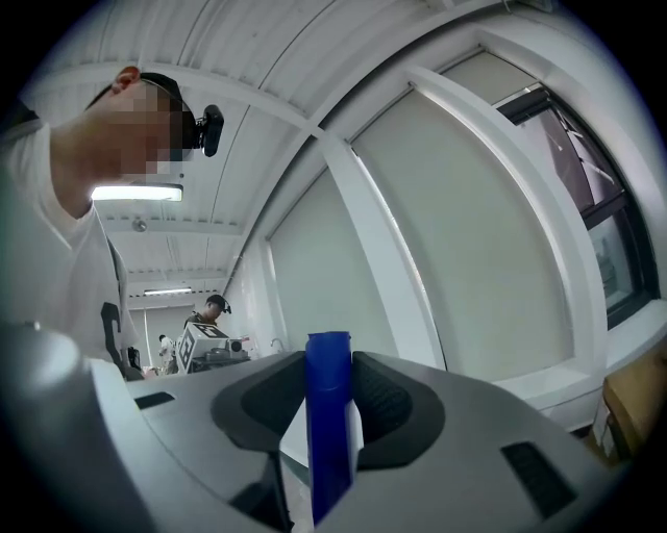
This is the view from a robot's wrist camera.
(1) i need the depth for point column 323, row 150
I need it in meters. Number only.
Solution: 1.25
(2) i need the depth for point column 221, row 270
I need it in meters. Number only.
Solution: 3.25
(3) i need the depth for point column 294, row 207
I need it in meters. Number only.
Solution: 1.85
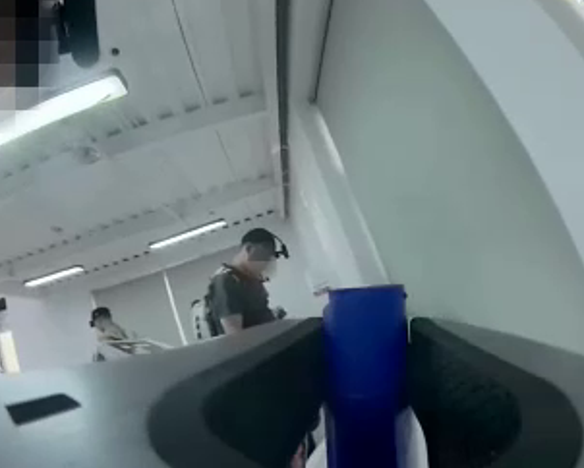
(4) i need the depth for point column 196, row 200
I need it in meters. Number only.
Solution: 3.93
(5) i need the depth for point column 292, row 207
I need it in meters. Number only.
Solution: 4.47
(6) i need the depth for point column 515, row 117
I need it in meters. Number only.
Solution: 0.41
